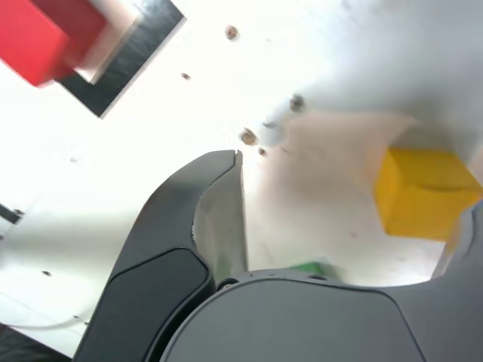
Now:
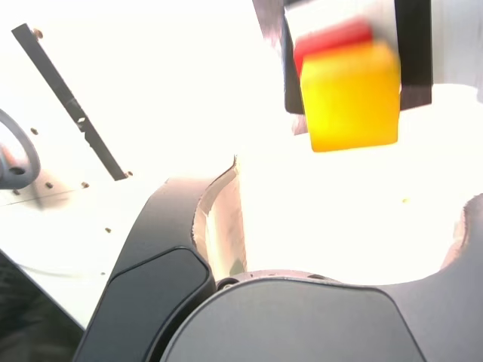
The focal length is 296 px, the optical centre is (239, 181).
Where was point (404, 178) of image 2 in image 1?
[228, 110]
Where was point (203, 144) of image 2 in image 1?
[43, 158]
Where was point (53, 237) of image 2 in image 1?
[17, 295]
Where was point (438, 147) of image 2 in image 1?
[230, 58]
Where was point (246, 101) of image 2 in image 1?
[38, 98]
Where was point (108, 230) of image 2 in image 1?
[46, 273]
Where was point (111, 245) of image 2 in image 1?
[60, 287]
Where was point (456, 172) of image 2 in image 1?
[272, 78]
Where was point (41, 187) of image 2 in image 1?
out of view
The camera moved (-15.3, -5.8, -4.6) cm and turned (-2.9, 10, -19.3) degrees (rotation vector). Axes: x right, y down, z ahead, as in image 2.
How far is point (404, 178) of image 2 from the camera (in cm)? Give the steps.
Same point in image 1: (228, 110)
Lens distortion: small
Corrected for the turn = (228, 110) rotated by (2.9, -10, 19.3) degrees = (204, 85)
Parallax in x = 204 - 404 = -200 px
Pixels from centre = 204 - 239 = -35 px
Depth = (focal length × move right - pixels from centre × move ahead) / parallax = (296 × (-15.3) - (-35) × (-4.6)) / (-200) = (-4528.8 - 161) / (-200) = -4689.8 / (-200) = 23.4 cm
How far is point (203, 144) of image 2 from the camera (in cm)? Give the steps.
Same point in image 1: (43, 158)
Lens distortion: small
Corrected for the turn = (43, 158) rotated by (2.9, -10, 19.3) degrees = (-18, 55)
Parallax in x = -18 - 203 = -221 px
Pixels from centre = -18 - 239 = -257 px
Depth = (focal length × move right - pixels from centre × move ahead) / parallax = (296 × (-15.3) - (-257) × (-4.6)) / (-221) = (-4528.8 - 1182.2) / (-221) = -5711 / (-221) = 25.8 cm
